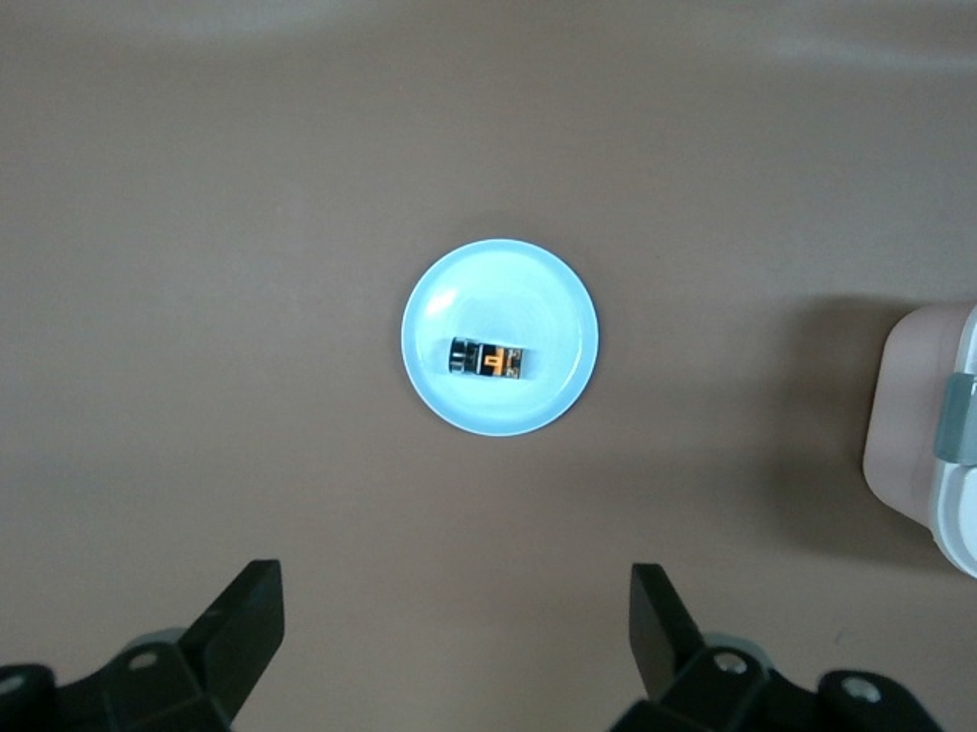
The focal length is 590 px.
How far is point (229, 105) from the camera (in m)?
0.565
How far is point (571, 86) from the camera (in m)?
0.557
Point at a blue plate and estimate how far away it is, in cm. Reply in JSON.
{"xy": [496, 290], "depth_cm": 56.9}
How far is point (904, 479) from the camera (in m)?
0.493
